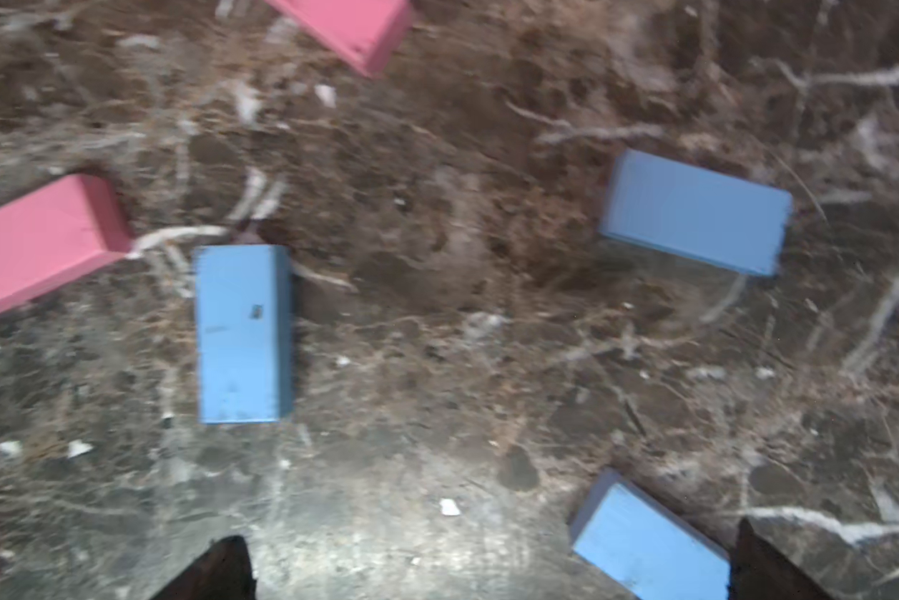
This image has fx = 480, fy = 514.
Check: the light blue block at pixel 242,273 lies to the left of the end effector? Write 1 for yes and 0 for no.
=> 1
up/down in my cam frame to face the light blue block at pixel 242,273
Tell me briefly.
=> It's up.
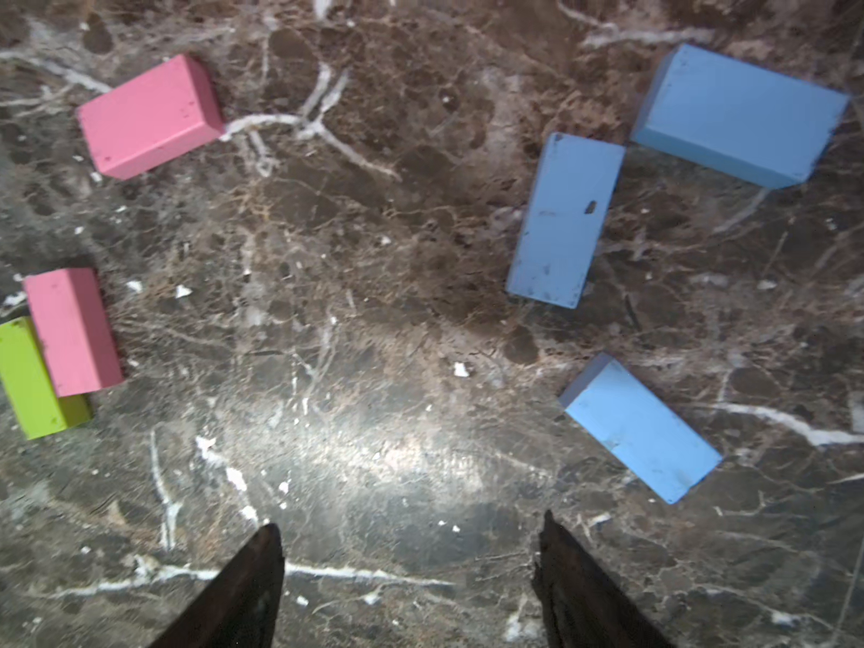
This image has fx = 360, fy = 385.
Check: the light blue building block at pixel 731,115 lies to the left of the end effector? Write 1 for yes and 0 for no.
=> 0
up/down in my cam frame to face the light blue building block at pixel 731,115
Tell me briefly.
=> It's up.
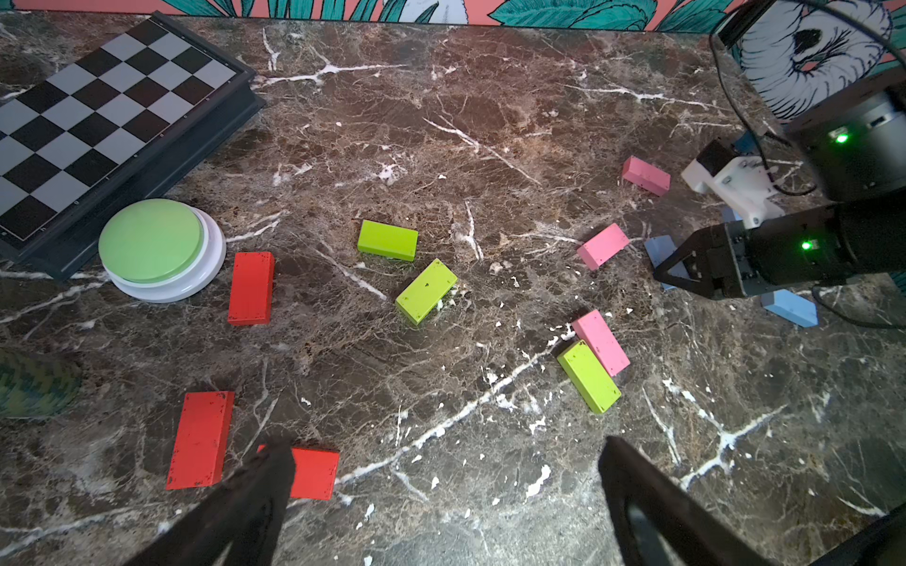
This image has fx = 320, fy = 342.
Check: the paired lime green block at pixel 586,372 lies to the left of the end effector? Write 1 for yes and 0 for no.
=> 0
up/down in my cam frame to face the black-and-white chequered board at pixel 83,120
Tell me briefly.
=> It's up.
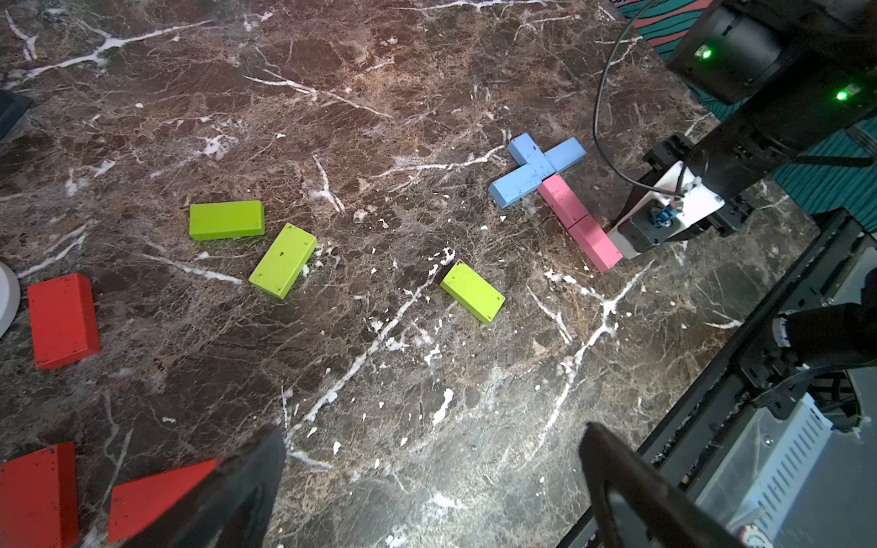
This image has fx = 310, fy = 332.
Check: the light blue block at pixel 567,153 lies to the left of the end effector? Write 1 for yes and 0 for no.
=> 0
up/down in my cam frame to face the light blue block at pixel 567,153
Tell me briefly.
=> It's up.
